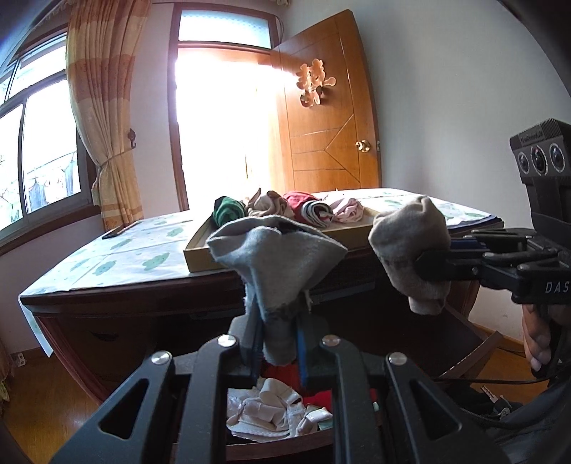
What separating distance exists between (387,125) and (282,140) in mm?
780

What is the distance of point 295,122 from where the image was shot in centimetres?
129.0

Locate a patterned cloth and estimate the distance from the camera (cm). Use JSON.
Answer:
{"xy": [117, 257], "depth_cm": 33.9}

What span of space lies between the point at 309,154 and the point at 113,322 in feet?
4.337

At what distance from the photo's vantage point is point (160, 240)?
41.0 cm

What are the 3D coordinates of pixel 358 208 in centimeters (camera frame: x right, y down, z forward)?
(14.7, -6.5, 38.3)

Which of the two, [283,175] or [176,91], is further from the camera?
[283,175]

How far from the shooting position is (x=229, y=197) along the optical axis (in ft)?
1.307

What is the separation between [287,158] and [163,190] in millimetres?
859

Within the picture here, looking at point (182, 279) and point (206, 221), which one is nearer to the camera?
point (182, 279)

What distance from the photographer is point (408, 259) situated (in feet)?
0.381

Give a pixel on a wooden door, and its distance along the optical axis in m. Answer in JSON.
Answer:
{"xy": [328, 118], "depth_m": 1.085}

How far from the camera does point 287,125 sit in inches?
53.37

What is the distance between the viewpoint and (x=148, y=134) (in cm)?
97.9

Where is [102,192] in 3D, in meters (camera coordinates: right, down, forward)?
(-0.904, -0.261, 0.829)

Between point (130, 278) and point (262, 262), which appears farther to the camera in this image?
point (130, 278)

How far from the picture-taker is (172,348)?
9.88 inches

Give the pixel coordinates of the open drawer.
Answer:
[464, 353]

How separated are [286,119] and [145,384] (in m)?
1.581

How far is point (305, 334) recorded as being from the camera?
83 millimetres
